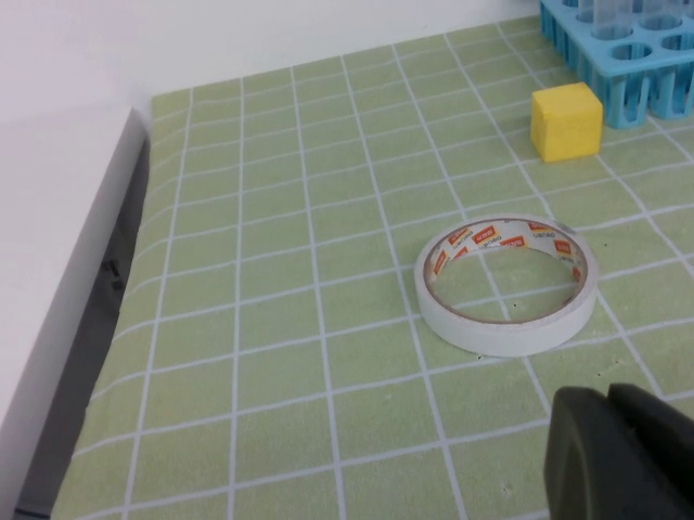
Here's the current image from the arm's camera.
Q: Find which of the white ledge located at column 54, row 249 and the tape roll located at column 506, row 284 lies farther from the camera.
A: white ledge
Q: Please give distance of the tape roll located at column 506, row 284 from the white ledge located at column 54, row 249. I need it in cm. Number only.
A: 33.2
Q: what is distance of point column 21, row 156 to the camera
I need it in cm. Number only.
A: 63.6
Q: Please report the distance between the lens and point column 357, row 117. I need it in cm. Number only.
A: 56.8
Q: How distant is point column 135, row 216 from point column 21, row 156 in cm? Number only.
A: 11.6
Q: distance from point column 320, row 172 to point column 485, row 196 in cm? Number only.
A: 13.3
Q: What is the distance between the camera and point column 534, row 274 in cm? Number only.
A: 37.9
